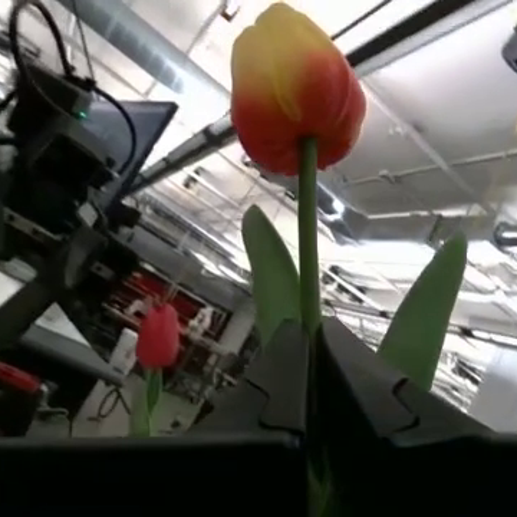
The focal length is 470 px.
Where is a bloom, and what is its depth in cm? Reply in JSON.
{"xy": [296, 91], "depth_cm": 10.3}
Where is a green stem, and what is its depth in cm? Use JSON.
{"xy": [309, 273], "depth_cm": 10.9}
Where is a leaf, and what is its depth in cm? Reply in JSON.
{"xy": [414, 336], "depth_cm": 11.5}
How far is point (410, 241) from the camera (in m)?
3.967
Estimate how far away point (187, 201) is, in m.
5.061
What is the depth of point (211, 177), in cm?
510.7
